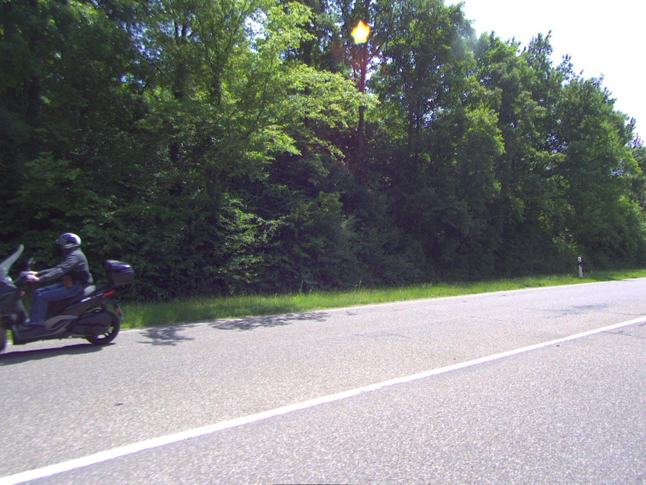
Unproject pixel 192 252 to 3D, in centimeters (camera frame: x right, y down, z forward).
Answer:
(-412, 31, 1242)

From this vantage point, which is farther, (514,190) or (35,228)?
(514,190)

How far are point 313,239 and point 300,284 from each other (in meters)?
1.75

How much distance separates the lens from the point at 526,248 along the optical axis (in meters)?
26.7

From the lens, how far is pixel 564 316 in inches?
351

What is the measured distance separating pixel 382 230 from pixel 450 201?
11.8 ft

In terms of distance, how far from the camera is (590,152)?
95.9ft

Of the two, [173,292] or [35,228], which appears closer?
[173,292]

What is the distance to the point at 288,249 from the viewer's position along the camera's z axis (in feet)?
48.6

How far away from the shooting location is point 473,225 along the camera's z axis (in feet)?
66.6

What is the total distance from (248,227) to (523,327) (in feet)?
30.2

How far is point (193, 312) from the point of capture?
28.0 feet

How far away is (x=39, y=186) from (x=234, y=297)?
574cm

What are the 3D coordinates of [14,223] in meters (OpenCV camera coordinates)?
(-8.37, -0.50, 10.60)

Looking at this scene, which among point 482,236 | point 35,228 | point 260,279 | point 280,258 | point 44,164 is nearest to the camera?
point 44,164

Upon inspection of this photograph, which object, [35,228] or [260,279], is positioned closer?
[35,228]

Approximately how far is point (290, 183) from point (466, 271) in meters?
10.7

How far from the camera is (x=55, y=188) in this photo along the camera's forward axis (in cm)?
1174

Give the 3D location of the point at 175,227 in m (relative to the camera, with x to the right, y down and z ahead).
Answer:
(-4.56, -0.44, 12.18)

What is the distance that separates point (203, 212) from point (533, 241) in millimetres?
20863

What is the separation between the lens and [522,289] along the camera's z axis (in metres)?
14.7

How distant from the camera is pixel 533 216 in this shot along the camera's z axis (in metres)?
28.2

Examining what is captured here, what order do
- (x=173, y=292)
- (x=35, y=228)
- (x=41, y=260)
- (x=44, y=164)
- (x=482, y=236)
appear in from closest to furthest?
(x=173, y=292), (x=44, y=164), (x=35, y=228), (x=41, y=260), (x=482, y=236)
